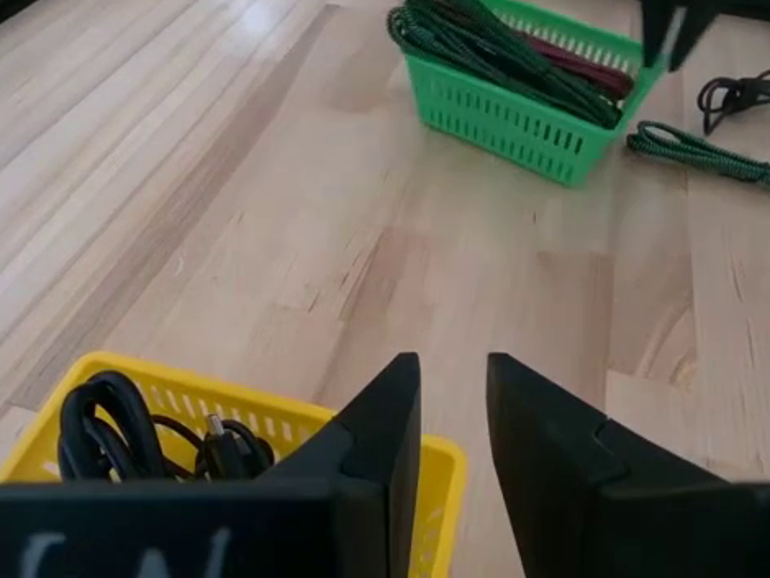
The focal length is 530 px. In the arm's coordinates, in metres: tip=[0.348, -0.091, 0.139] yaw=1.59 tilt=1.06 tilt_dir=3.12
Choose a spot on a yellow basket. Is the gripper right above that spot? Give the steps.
Yellow basket: pixel (438, 465)
Spot straight below the gripper: (406, 560)
Offset right in the picture ≈ 0.007 m
Offset up in the picture ≈ 0.018 m
Picture right, in the arm's axes = (cos(yaw), sin(yaw)) = (cos(1.59), sin(1.59)) = (-0.019, 1.000)
Picture up, in the arm's axes = (-sin(yaw), cos(yaw)) = (-1.000, -0.019)
Move = offset right × picture right + offset up × picture up = 0.007 × (-0.019, 1.000) + 0.018 × (-1.000, -0.019) = (-0.018, 0.007) m
Target = tip + move = (0.348, -0.091) + (-0.018, 0.007) = (0.330, -0.084) m
Length of the move = √((-0.018)² + 0.007²) = 0.019 m
Lined up (within 0.02 m)? 0.019 < 0.02, so yes
